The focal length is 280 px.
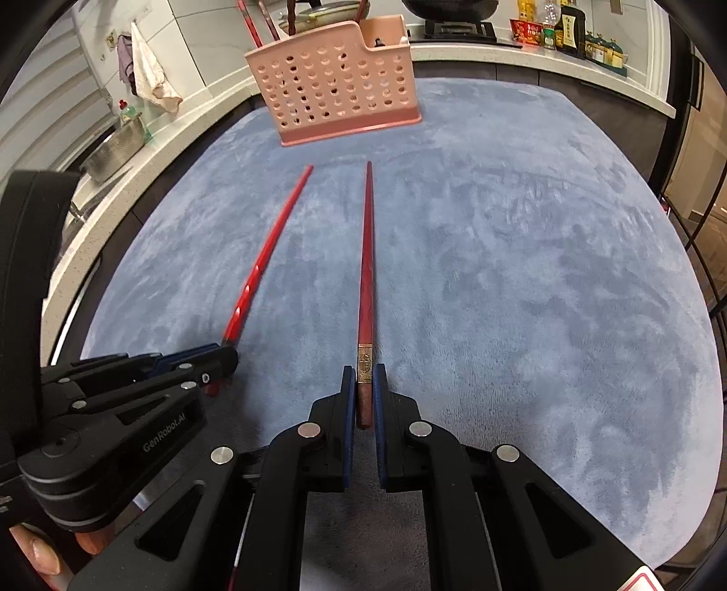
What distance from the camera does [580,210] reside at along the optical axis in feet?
0.56

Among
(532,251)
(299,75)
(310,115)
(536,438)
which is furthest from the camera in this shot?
(310,115)

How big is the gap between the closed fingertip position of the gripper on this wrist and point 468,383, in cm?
5.1

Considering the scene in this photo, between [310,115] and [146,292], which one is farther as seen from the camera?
[310,115]

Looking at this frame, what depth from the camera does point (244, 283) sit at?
0.660ft

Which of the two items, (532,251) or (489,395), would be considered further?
(532,251)

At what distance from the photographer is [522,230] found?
6.76 inches

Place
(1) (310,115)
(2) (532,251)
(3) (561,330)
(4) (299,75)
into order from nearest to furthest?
1. (3) (561,330)
2. (2) (532,251)
3. (4) (299,75)
4. (1) (310,115)

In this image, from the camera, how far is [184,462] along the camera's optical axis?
13.6cm

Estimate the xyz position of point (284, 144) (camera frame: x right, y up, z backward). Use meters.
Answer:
(-0.107, 0.211, -0.316)

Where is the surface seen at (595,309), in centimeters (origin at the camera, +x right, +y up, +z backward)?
(14.1, -0.2, -13.0)

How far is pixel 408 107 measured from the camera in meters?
0.27

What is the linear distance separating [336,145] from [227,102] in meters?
0.52

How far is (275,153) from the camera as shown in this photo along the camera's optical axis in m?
0.32

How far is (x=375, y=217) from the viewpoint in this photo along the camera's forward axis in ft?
0.68

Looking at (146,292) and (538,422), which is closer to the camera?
(538,422)

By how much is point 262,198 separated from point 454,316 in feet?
0.72

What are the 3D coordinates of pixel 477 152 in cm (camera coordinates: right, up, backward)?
(11.0, 14.9, -23.0)

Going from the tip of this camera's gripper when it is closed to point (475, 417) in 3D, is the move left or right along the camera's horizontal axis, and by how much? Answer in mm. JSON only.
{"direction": "right", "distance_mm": 52}

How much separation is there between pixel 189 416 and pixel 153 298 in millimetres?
211

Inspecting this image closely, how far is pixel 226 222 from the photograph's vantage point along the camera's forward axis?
0.831ft

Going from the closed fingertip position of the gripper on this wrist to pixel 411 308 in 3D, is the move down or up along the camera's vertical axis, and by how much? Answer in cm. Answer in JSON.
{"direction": "up", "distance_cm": 3.5}

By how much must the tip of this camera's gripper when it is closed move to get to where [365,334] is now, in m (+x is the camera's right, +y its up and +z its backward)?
(-0.001, 0.021, -0.017)

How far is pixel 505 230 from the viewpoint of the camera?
0.17 metres

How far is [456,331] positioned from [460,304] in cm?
1.7

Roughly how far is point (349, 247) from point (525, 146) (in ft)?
0.73

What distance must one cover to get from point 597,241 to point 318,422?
0.713ft
